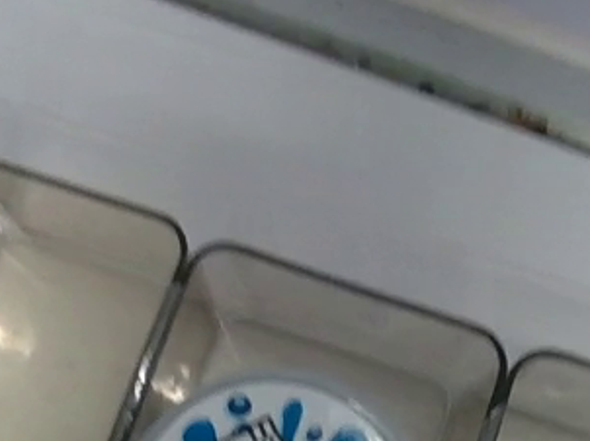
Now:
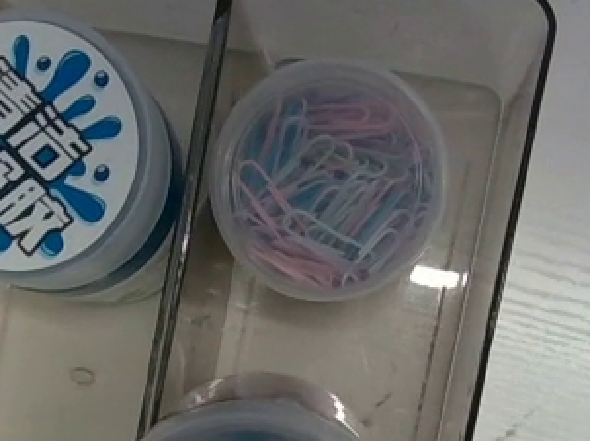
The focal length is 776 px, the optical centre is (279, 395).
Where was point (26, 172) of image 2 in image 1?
out of view
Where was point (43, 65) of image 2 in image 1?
[314, 436]
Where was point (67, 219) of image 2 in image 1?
out of view
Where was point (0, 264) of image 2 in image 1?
out of view
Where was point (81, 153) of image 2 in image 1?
out of view
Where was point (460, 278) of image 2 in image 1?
out of view
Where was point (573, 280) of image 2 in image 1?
out of view
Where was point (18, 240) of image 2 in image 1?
out of view
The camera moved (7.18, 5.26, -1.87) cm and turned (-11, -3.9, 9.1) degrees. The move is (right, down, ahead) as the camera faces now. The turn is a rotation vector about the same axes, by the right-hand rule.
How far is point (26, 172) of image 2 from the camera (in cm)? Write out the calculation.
In image 1: out of view, so can't triangulate
Depth ≈ 18.0 cm
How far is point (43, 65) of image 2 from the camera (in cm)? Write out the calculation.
In image 1: (314, 436)
Lens distortion: small
Without the rotation = (314, 436) rotated by (11, 3.9, -9.1) degrees = (362, 276)
Parallax in x = 362 - 43 = 319 px
Pixels from centre = 362 - 279 = 83 px
Depth = (focal length * move right - pixels from centre * move ahead) / parallax = (776 * 7.18 - 83 * (-1.87)) / 319 = (5571.68 - (-155.21)) / 319 = 5726.89 / 319 = 18.0 cm
